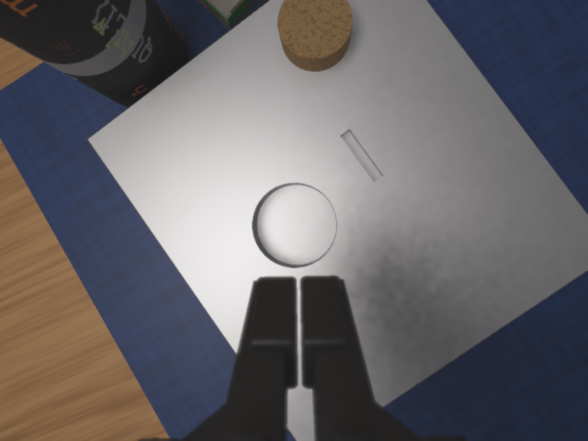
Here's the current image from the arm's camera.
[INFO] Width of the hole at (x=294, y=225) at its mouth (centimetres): 3.9
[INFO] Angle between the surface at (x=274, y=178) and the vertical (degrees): 90
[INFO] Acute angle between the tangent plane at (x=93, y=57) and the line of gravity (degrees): 0
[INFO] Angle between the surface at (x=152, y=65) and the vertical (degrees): 0
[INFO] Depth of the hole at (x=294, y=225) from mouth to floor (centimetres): 1.4
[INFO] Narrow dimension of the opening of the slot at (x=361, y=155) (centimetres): 0.5
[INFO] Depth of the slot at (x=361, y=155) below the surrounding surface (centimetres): 0.5
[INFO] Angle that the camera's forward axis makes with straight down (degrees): 4
